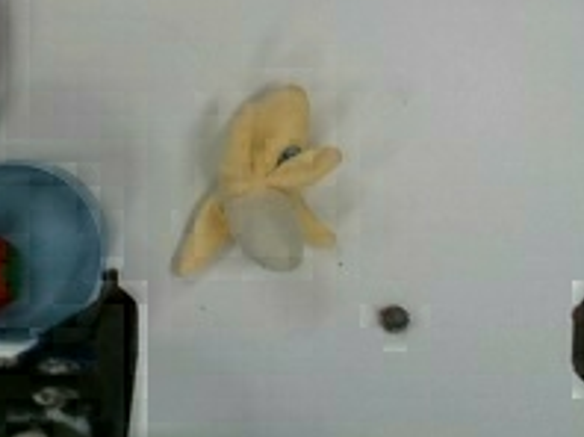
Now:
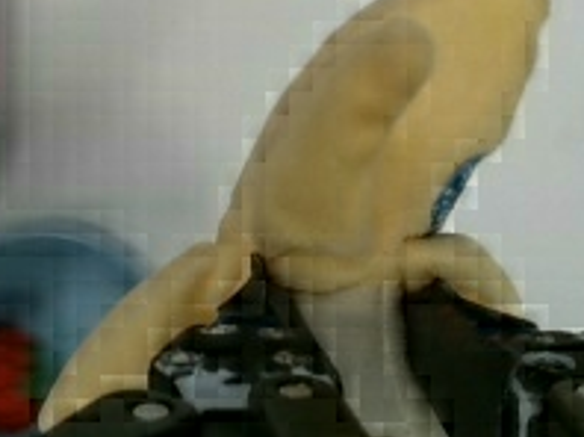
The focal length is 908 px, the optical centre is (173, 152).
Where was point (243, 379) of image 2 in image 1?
on the gripper
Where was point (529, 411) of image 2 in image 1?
on the gripper
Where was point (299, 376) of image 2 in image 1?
on the gripper
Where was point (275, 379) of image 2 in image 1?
on the gripper
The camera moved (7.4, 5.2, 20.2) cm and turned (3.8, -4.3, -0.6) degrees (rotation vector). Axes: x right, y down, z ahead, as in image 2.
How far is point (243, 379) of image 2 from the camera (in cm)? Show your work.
Same point in image 1: it moves with the camera, so can't triangulate
Depth: about 12.1 cm
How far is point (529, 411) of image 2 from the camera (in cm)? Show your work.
Same point in image 1: it moves with the camera, so can't triangulate
Depth: about 12.2 cm
